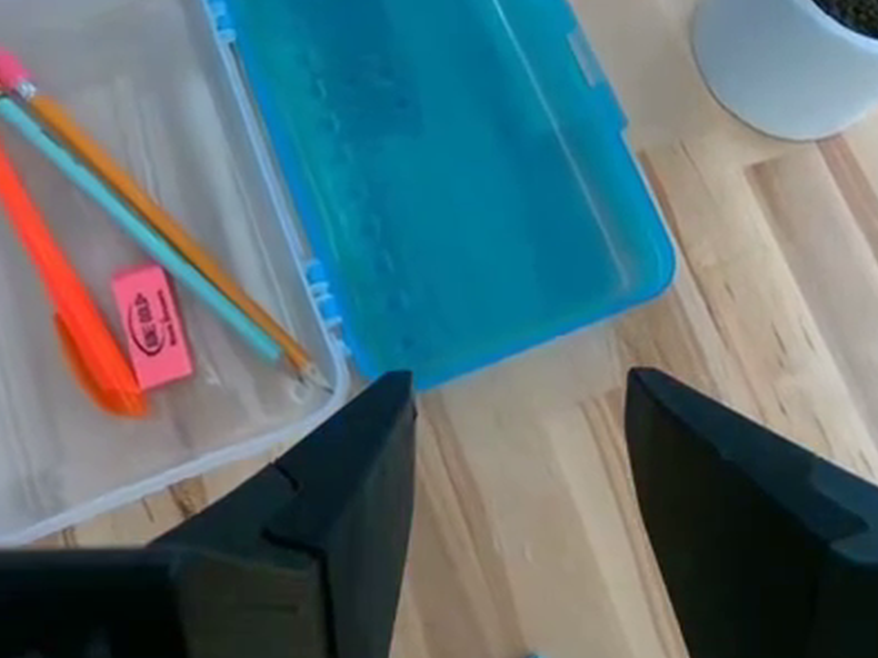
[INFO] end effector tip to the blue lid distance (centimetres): 22.6
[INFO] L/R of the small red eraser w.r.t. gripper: left
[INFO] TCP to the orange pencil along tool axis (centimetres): 18.5
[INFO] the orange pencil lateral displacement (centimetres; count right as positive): -14.7
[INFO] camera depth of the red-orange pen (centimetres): 27.6
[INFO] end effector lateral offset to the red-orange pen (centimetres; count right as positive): -17.0
